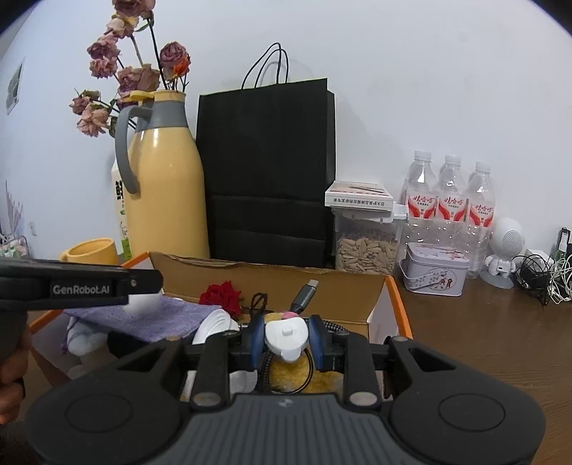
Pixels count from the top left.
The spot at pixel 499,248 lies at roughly 39 cm from the camera.
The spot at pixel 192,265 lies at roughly 34 cm from the camera.
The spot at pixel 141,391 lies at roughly 5 cm from the camera.
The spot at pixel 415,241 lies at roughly 44 cm from the camera.
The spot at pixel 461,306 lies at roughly 35 cm from the camera.
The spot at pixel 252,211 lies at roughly 46 cm from the camera.
